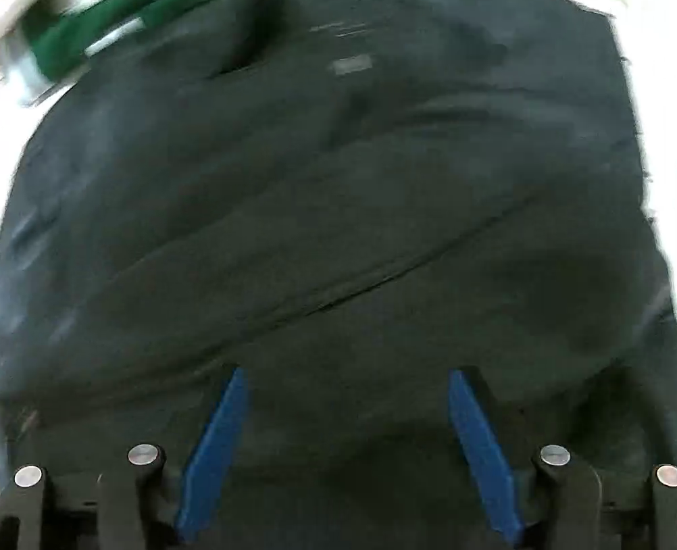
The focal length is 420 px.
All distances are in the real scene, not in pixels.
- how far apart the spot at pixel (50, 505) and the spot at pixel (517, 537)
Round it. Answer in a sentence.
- That's roughly 3 inches.
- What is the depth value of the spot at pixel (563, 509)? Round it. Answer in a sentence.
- It's about 2 inches away.
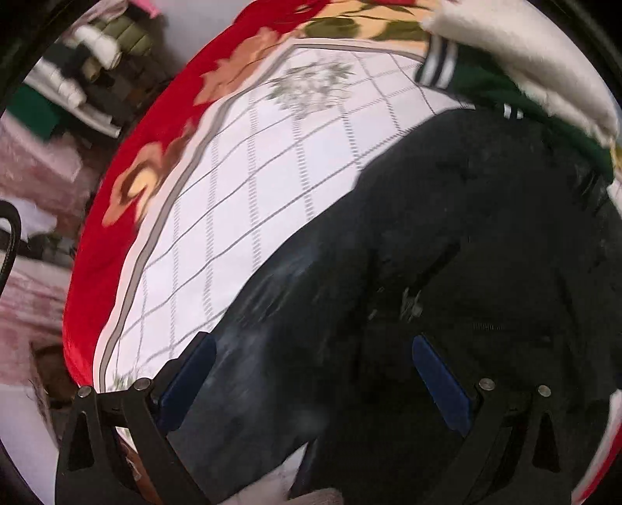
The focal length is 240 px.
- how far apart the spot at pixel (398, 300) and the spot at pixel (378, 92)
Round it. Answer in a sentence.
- That's roughly 9 inches.
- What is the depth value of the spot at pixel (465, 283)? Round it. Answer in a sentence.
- It's about 6 inches away.
